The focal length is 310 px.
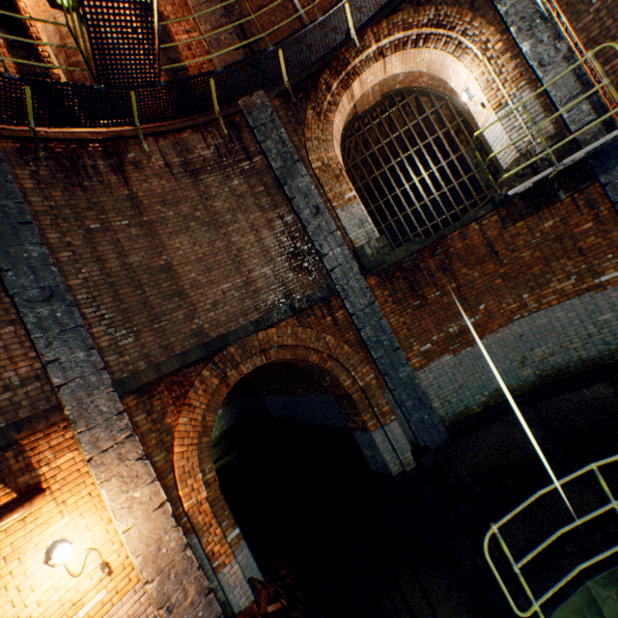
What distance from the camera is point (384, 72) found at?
768 centimetres

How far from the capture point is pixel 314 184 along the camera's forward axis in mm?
7520

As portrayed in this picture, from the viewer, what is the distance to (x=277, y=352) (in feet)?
22.3

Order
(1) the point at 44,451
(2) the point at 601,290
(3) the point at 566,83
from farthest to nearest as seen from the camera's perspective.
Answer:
1. (2) the point at 601,290
2. (3) the point at 566,83
3. (1) the point at 44,451

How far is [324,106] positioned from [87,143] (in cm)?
527

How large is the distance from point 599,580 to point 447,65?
30.8 ft

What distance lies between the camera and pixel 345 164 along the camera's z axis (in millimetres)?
11984

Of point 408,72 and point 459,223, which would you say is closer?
point 459,223

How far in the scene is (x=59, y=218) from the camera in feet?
18.2

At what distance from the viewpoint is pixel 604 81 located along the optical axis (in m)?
4.80

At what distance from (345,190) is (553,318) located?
5449 millimetres

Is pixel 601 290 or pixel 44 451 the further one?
pixel 601 290

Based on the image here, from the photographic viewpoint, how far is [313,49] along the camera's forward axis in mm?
7094

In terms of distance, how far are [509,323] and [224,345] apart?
6.29 metres

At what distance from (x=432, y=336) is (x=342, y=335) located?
2.12 m

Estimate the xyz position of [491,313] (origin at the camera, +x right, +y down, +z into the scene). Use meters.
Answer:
(4.15, 0.10, 7.04)

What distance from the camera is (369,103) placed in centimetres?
964

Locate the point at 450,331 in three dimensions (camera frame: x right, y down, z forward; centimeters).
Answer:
(331, 53, 723)

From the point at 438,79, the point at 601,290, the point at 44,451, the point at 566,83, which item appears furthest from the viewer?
the point at 438,79

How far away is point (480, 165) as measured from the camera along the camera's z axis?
648cm

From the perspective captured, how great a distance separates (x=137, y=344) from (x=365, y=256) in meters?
5.05

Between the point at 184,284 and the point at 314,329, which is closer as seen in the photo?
the point at 184,284

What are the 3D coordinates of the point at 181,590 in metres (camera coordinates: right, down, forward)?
(-1.88, 4.13, 4.53)
